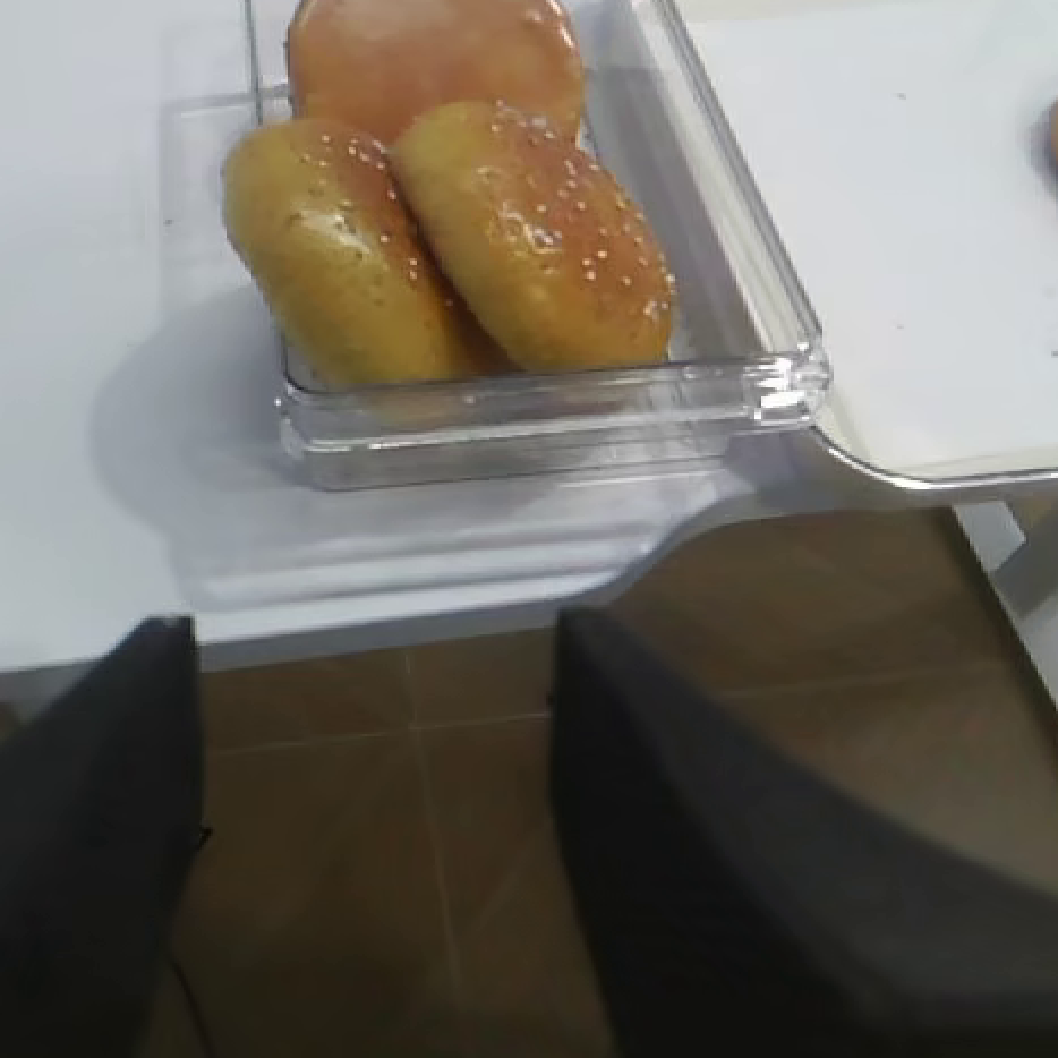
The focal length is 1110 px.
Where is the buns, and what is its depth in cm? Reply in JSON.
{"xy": [454, 236], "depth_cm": 25.6}
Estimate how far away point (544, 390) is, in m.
0.27
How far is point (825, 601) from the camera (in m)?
1.20
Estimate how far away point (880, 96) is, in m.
0.41
